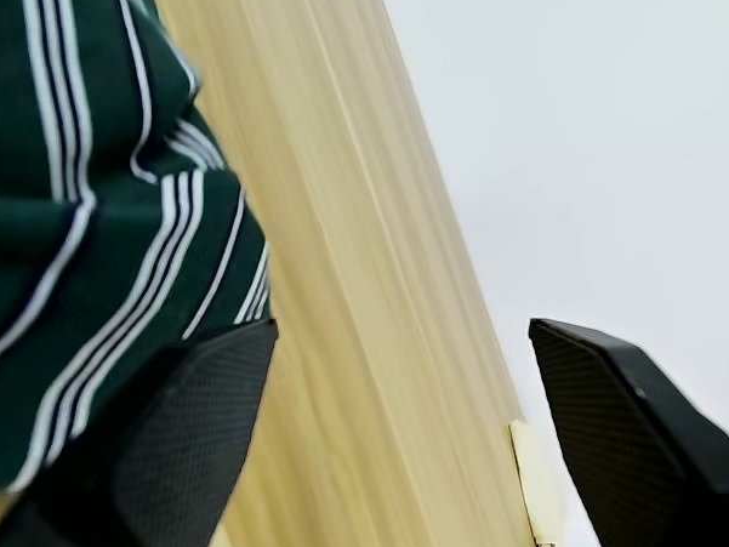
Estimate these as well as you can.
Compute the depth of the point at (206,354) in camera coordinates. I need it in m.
0.066 m
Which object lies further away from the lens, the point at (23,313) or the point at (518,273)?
the point at (518,273)
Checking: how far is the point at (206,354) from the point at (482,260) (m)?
0.579 m
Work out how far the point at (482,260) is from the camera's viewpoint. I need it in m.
0.600 m
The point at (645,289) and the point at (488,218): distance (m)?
0.243 m
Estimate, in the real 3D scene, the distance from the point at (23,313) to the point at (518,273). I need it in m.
0.589 m
